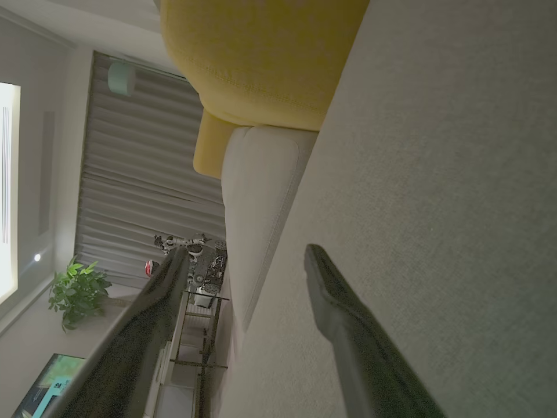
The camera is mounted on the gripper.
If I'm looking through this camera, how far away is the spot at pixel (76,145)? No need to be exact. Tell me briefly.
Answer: The depth of the spot at pixel (76,145) is 3.4 m.
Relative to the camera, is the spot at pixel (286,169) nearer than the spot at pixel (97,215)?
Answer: Yes
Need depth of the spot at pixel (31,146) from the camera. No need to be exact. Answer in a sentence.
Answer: The distance between the camera and the spot at pixel (31,146) comes out to 2.8 m.
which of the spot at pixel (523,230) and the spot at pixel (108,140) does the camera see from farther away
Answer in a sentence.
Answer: When the spot at pixel (523,230) and the spot at pixel (108,140) are compared by camera distance, the farther is the spot at pixel (108,140).
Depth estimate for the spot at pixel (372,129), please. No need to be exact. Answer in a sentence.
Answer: In this image, the depth of the spot at pixel (372,129) is roughly 0.3 m.
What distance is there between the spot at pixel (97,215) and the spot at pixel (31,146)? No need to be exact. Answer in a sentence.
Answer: Measured in 3D, the distance from the spot at pixel (97,215) to the spot at pixel (31,146) is 1.2 m.
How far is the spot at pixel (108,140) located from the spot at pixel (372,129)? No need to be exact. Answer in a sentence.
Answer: The distance separating the spot at pixel (108,140) and the spot at pixel (372,129) is roughly 4.0 m.
